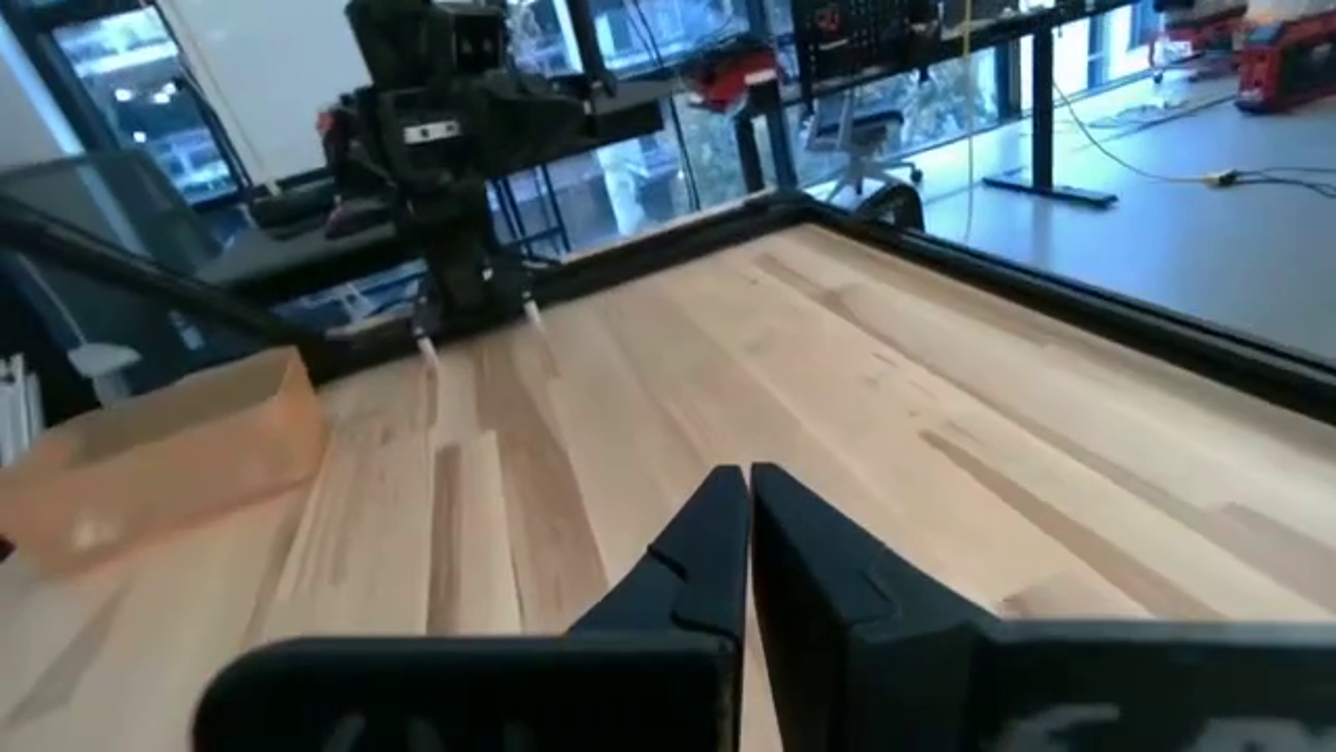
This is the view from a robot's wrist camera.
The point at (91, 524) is 26 mm above the table.
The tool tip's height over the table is 154 mm.
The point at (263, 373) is 59 mm above the table.
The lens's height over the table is 222 mm.
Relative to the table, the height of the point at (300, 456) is 15 mm.
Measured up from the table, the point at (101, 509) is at 34 mm.
